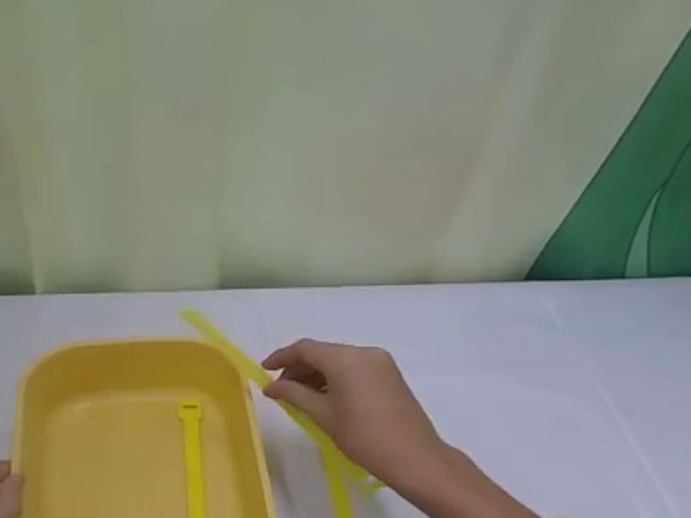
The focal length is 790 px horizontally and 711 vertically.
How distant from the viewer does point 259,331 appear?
71.7cm

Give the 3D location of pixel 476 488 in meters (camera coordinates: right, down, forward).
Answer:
(0.074, 0.144, 0.450)

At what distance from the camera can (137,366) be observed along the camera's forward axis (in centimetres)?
55.1

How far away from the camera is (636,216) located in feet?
2.574

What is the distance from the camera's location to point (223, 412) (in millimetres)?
590

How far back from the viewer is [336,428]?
0.468 metres

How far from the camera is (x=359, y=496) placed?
57.0 centimetres

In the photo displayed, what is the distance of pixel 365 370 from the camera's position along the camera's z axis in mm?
485

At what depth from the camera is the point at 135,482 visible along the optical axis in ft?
1.787

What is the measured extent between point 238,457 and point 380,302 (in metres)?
0.269

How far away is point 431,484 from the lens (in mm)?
442

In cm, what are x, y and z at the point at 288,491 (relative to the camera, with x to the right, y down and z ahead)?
(-4.0, 18.9, 56.5)

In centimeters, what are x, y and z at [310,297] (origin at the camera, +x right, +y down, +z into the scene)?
(-3.6, 4.5, 83.0)
